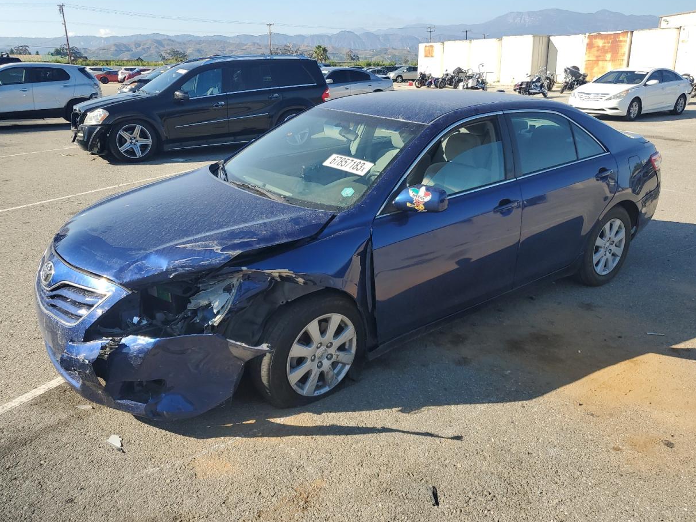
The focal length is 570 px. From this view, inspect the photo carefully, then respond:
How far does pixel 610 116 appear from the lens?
1749cm

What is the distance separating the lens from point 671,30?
1270 inches

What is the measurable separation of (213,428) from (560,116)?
3525 mm

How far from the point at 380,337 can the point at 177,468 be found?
4.44ft

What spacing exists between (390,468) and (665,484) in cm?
133

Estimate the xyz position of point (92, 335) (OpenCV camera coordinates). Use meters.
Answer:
(-1.29, 0.37, 2.89)

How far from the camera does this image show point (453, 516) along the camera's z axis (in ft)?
8.42

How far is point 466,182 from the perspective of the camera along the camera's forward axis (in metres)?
3.86

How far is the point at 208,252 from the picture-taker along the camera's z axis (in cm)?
294

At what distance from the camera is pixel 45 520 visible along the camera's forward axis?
256cm

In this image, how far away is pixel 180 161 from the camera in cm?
1084

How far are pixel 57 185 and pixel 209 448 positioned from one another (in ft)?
24.0

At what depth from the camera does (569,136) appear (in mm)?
4599

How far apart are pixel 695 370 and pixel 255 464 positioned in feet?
9.54

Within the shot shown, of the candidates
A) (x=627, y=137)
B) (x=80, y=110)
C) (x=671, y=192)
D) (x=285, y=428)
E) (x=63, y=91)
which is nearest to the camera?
(x=285, y=428)

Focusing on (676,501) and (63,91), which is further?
(63,91)

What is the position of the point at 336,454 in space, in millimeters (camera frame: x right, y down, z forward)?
(-61, 1002, 2959)

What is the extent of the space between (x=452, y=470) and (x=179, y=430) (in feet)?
4.85

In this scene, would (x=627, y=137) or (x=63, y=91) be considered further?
(x=63, y=91)

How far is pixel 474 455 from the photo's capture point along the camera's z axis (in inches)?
116

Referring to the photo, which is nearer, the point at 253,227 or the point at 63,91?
the point at 253,227

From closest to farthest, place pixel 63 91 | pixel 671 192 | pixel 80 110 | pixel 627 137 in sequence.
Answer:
pixel 627 137 < pixel 671 192 < pixel 80 110 < pixel 63 91

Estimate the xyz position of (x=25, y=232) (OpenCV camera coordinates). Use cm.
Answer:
(-368, -33, 655)
